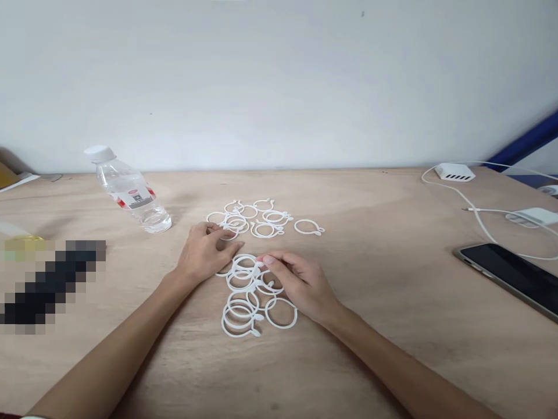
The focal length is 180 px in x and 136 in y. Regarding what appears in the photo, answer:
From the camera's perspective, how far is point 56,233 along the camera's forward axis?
0.29m

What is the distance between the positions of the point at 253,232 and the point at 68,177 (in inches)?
27.77

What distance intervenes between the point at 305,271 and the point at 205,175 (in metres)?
0.44

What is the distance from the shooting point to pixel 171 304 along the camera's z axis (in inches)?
8.06

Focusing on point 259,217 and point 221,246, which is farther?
point 259,217

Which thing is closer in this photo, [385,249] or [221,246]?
[221,246]

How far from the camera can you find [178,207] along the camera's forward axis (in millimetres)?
394

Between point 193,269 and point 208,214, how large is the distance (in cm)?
18.0

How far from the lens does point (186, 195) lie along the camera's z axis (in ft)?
1.41

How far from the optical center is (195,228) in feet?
0.97

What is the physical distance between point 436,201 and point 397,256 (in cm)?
24.4

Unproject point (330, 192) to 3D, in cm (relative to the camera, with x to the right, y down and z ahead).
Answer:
(11.9, -5.7, 49.2)

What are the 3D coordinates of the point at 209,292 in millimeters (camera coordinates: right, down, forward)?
(-106, 170, 262)

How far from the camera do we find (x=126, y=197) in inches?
8.93

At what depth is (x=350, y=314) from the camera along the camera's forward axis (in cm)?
24.0

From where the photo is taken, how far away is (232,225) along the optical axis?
0.36m

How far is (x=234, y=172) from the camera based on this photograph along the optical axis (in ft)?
1.77

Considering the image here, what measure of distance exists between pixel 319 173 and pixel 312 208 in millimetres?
195

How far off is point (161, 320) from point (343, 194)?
0.47 metres

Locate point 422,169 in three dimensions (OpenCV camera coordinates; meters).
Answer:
(0.406, -0.160, 0.673)
